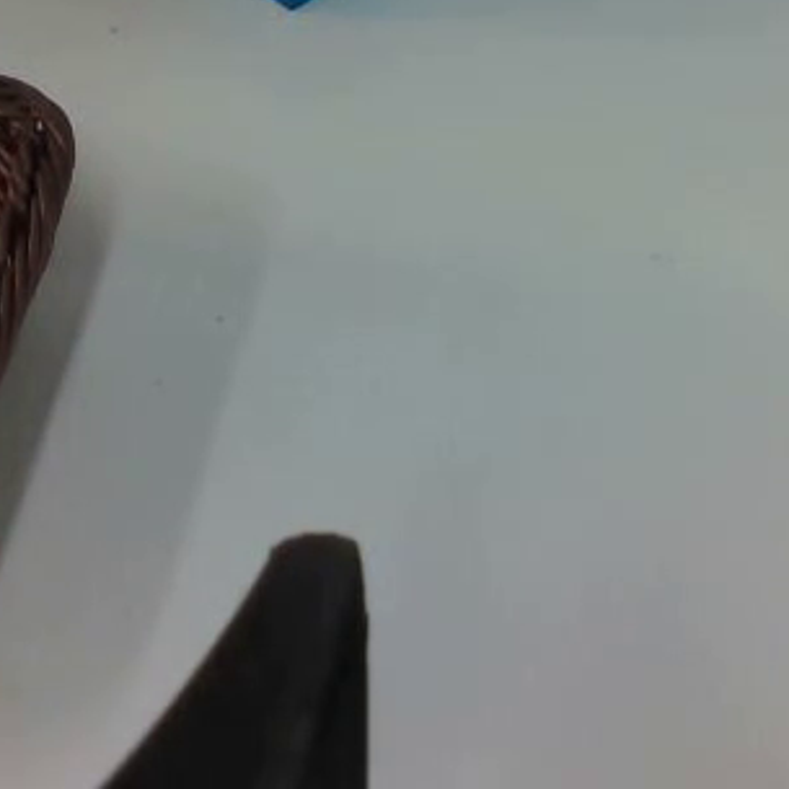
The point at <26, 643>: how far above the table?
0.0 inches
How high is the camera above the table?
15.2 inches
